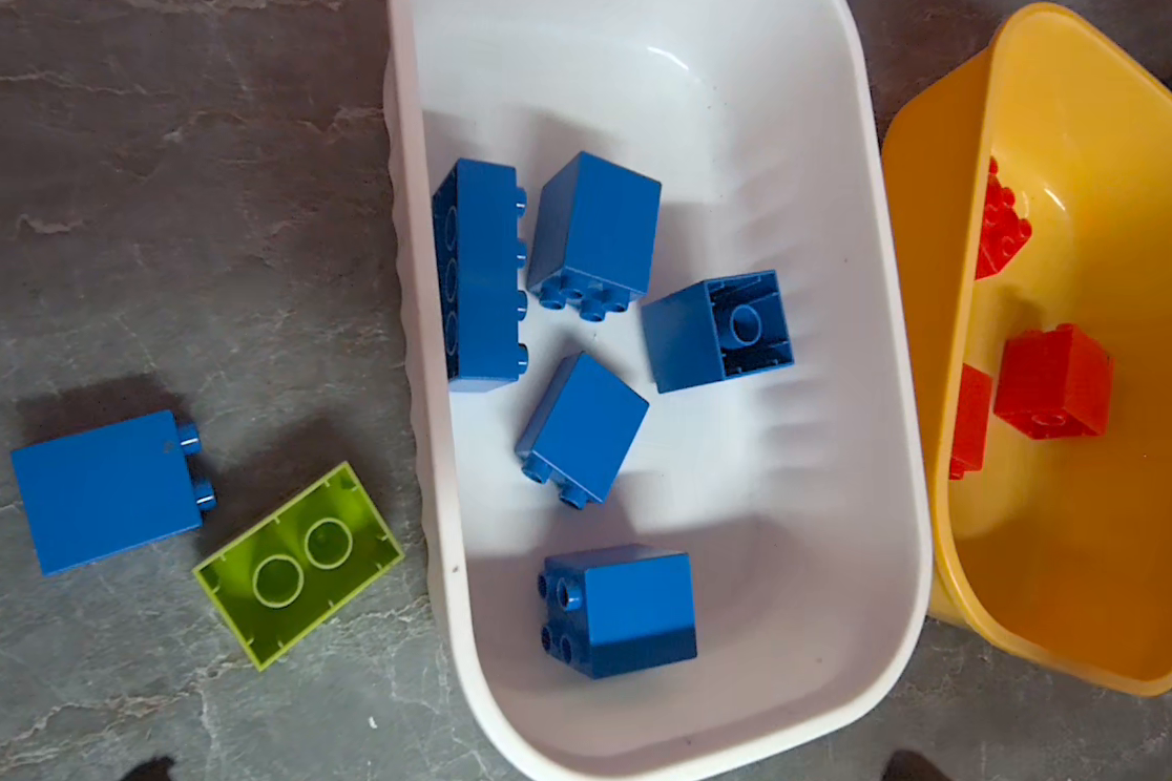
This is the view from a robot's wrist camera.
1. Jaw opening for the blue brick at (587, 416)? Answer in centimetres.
about 3.5 cm
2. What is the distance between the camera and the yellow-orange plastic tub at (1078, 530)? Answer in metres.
about 0.335 m
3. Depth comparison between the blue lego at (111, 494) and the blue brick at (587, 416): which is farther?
the blue brick
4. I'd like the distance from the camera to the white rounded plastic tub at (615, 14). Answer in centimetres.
about 26.5 cm
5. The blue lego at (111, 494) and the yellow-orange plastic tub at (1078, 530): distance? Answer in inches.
about 15.7 in
